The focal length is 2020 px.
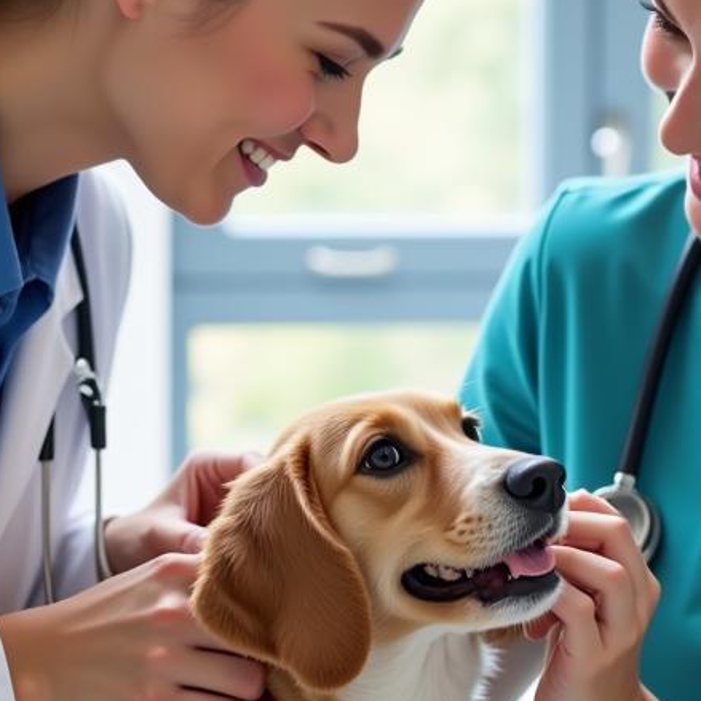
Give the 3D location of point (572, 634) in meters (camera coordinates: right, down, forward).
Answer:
(0.14, 0.18, 1.24)

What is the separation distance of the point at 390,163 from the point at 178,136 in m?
2.01

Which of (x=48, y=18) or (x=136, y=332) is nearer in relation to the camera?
(x=48, y=18)

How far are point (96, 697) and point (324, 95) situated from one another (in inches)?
17.0

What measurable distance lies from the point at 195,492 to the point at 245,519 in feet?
0.96

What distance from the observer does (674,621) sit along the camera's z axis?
152cm

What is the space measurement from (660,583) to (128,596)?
420 millimetres

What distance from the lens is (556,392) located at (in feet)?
5.53

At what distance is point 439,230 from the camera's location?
3318mm

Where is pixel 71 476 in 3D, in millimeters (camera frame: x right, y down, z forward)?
(-210, 95, 1535)

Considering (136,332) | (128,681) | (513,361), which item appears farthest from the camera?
(136,332)

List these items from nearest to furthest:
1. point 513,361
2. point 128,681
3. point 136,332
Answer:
point 128,681
point 513,361
point 136,332

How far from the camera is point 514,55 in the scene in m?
3.39

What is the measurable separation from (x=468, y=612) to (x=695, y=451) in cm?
36

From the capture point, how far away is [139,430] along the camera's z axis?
116 inches

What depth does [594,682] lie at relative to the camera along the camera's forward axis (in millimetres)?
1244

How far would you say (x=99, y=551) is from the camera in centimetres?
148

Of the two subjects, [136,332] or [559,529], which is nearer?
[559,529]

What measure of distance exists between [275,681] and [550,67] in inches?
85.0

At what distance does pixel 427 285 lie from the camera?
331 centimetres

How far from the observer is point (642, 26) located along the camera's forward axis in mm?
3292

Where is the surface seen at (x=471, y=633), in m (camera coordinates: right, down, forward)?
(0.08, 0.19, 1.34)
